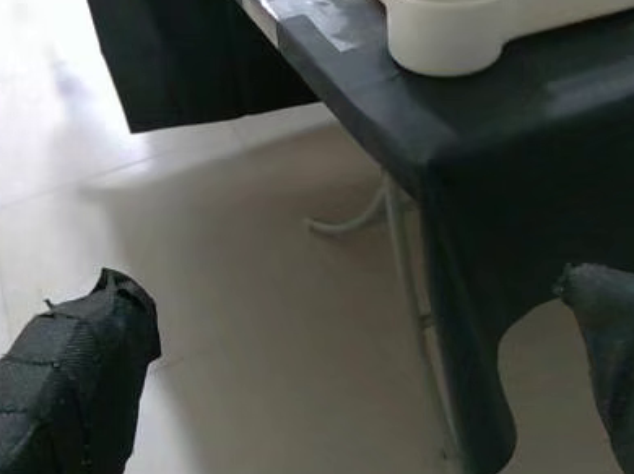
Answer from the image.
[INFO] point 395,52 range from camera: 32.9 centimeters
[INFO] depth at point 96,429: 8.0 centimeters
[INFO] point 467,86 camera depth: 31.3 centimeters
[INFO] nearer the camera, point 166,417 or point 477,348: point 477,348
